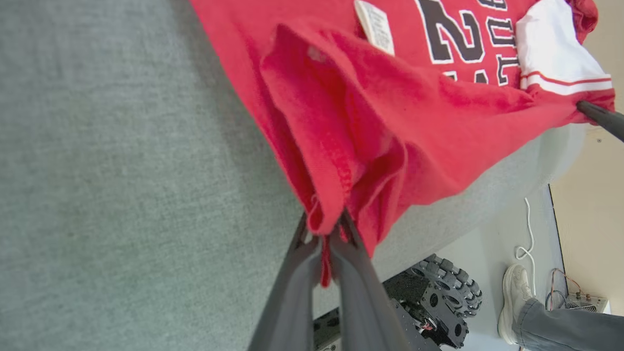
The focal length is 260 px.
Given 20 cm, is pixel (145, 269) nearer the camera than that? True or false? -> True
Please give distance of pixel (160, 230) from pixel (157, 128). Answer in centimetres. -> Approx. 3.7 cm
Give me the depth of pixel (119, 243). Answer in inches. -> Approx. 3.4 in
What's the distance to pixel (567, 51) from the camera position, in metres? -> Approx. 0.247 m
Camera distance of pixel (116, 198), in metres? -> Approx. 0.087 m
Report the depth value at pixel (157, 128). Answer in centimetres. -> Approx. 9.3 cm
